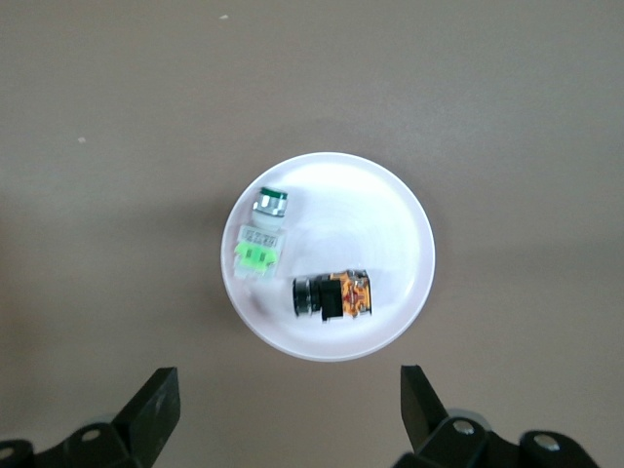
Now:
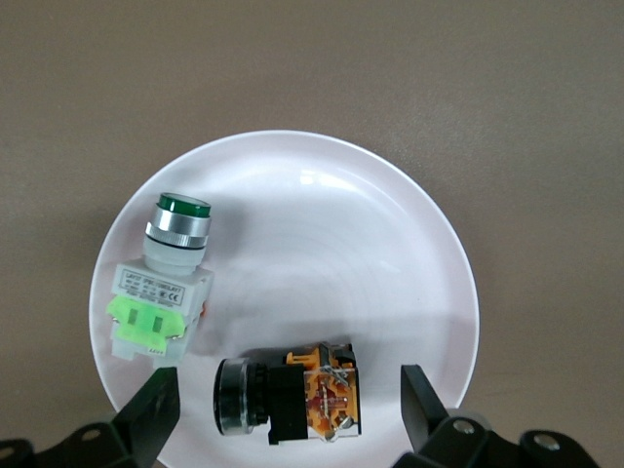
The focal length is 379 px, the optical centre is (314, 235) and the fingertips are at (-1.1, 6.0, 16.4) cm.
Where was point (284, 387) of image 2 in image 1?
[330, 289]
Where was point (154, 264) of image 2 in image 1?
[260, 225]
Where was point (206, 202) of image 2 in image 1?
[284, 191]
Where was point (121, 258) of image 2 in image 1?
[238, 223]
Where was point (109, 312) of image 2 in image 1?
[236, 251]
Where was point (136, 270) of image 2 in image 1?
[252, 228]
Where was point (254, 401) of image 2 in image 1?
[315, 298]
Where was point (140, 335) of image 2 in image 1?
[253, 263]
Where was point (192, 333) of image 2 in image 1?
[277, 264]
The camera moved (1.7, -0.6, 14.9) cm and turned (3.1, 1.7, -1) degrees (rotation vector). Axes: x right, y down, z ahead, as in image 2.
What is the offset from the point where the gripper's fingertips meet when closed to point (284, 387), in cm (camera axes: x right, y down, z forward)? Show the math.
In image 1: (330, 289)
Lens distortion: small
Corrected for the turn = (330, 289) rotated by (-3.1, -1.7, 1) degrees = (318, 310)
Shift in y = 310 - 387 = -77 px
Pixels from centre = 310 - 235 = 75 px
Depth = (focal length * move down - pixels from centre * move ahead) / shift = (379 * (-0.6) - 75 * 14.9) / (-77) = (-227.4 - 1117.5) / (-77) = -1344.9 / (-77) = 17.5 cm
Right of the camera = (x - centre x) * depth / focal length = (284 - 314) * 17.5 / 379 = -1.4 cm
Down from the camera = (y - centre y) * depth / focal length = (387 - 235) * 17.5 / 379 = 7.0 cm
Offset = (right, down, depth) - fingertips = (-1.4, 7.0, 17.5) - (-1.1, 6.0, 16.4) = (-0.3, 1.0, 1.1) cm
Between the fingers? maybe
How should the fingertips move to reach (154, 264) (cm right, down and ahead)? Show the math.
In image 1: (260, 225)
Lens distortion: small
Corrected for the turn = (260, 225) rotated by (-3.1, -1.7, 1) degrees = (248, 244)
Shift in x = 248 - 154 = 94 px
Pixels from centre = 248 - 314 = -66 px
Depth = (focal length * move right - pixels from centre * move ahead) / shift = (379 * 1.7 - (-66) * 14.9) / 94 = (644.3 - (-983.4)) / 94 = 1627.7 / 94 = 17.3 cm
Right of the camera = (x - centre x) * depth / focal length = (154 - 314) * 17.3 / 379 = -7.3 cm
Down from the camera = (y - centre y) * depth / focal length = (264 - 235) * 17.3 / 379 = 1.3 cm
Offset = (right, down, depth) - fingertips = (-7.3, 1.3, 17.3) - (-1.1, 6.0, 16.4) = (-6.2, -4.7, 0.9) cm
Between the fingers? no
